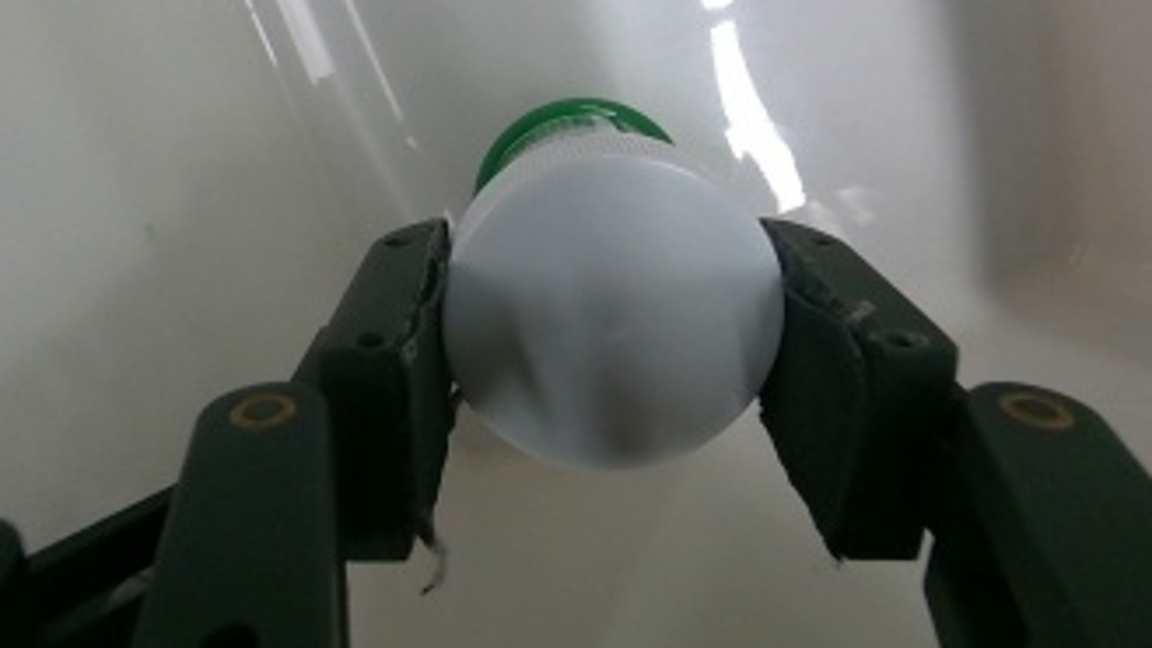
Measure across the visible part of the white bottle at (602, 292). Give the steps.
Real size ≈ 3.7 cm
Edge pixels: (488, 418), (708, 178)
Size in the image = √((708 - 488)² + (418 - 178)²) = 326 px
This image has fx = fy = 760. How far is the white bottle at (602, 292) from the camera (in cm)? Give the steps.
Distance from the camera = focal length × real size / size in the image = 760 × 3.7 / 326 = 8.6 cm
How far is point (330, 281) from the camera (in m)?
0.17
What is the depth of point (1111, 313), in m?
0.15
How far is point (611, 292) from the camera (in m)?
0.09
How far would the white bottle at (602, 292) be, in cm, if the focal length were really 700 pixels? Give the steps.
Distance from the camera = focal length × real size / size in the image = 700 × 3.7 / 326 = 7.9 cm
